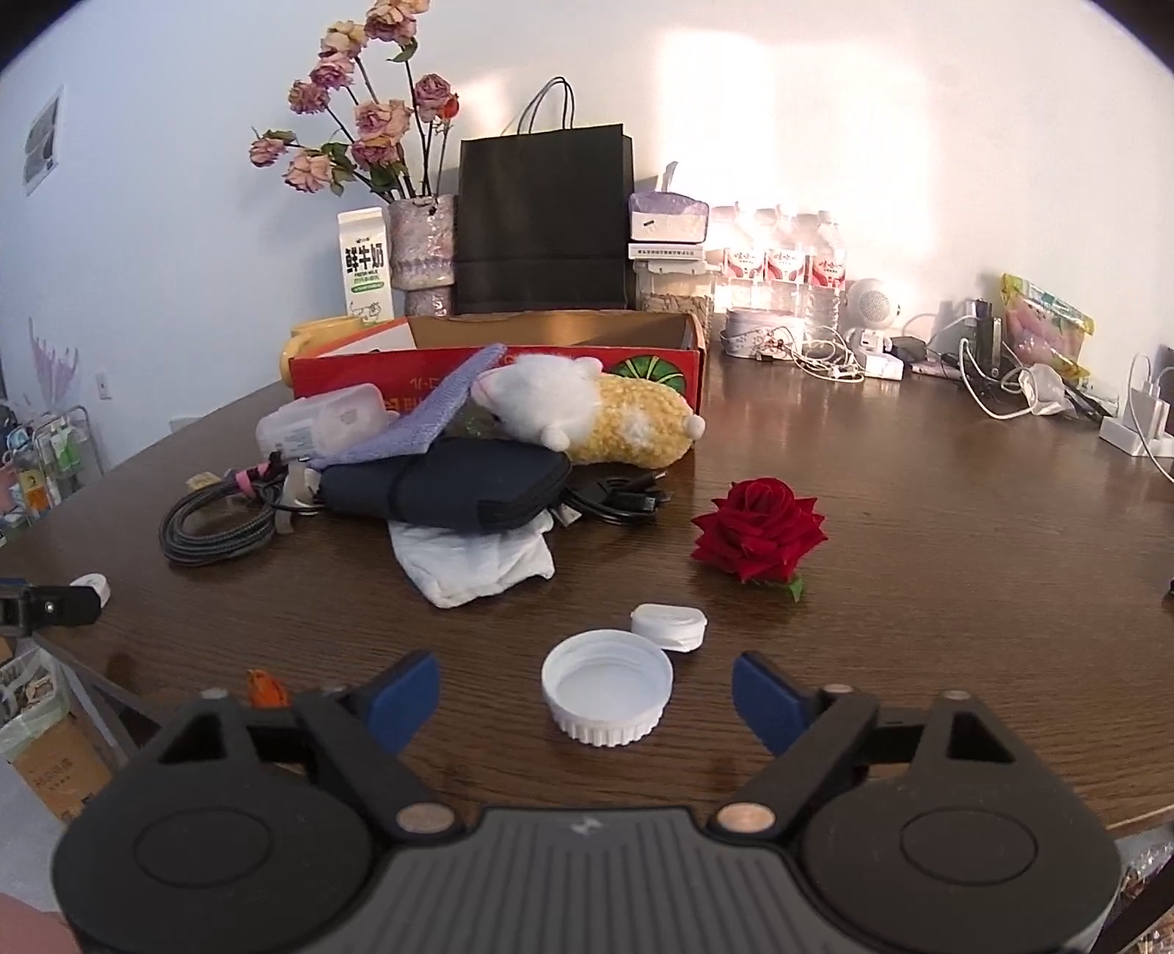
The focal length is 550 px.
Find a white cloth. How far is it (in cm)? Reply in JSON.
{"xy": [474, 562], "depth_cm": 23.7}
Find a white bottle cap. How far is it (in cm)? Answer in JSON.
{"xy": [607, 696], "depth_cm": 16.4}
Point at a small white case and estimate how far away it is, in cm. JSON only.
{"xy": [670, 626], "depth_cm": 19.1}
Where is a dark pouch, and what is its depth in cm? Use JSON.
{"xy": [448, 490], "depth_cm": 24.9}
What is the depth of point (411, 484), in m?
0.257
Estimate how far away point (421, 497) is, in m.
0.253
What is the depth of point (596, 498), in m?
0.287
